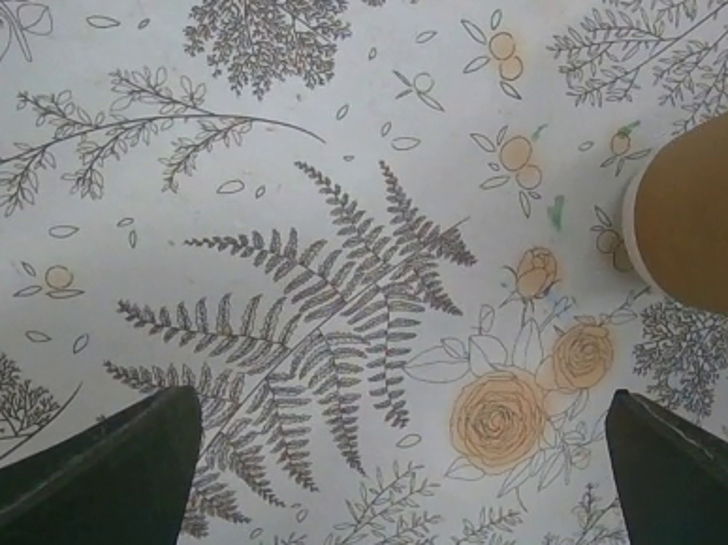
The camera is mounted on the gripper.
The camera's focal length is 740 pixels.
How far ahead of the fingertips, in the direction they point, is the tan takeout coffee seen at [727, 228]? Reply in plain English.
Only counting the approach direction, the tan takeout coffee seen at [727, 228] is forward of the fingertip plane by 6.0 cm.
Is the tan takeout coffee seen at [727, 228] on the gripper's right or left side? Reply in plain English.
From the hand's current position, the tan takeout coffee seen at [727, 228] is to the right.
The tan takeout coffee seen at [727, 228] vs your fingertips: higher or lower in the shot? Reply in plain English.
The tan takeout coffee seen at [727, 228] is higher in the shot.
